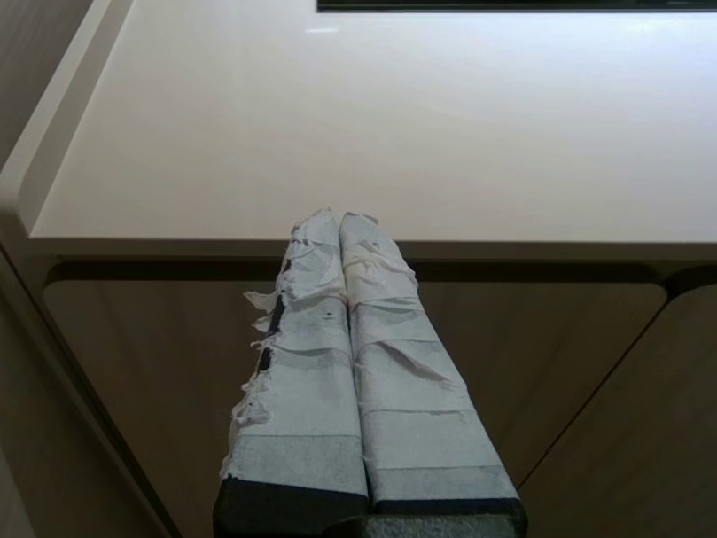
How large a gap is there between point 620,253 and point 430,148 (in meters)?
0.14

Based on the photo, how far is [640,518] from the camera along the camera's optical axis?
28.45 inches

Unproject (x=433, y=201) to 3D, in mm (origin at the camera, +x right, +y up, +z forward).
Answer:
(49, 45, 396)

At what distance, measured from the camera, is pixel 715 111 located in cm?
47.6

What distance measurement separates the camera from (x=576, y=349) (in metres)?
0.46

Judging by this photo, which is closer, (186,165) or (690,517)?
(186,165)

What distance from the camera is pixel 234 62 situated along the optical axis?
1.592 ft

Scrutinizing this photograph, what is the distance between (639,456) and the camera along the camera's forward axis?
591 millimetres

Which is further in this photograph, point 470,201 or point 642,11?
point 642,11

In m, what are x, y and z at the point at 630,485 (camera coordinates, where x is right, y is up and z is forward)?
(0.286, -0.230, 0.647)

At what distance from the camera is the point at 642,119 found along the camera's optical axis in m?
0.47

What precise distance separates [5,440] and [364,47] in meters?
0.46

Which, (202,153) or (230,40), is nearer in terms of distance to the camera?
(202,153)

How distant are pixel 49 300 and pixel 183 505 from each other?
0.36 meters

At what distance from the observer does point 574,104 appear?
472 millimetres

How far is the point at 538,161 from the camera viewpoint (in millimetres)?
428

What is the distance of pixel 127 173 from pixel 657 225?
0.36m
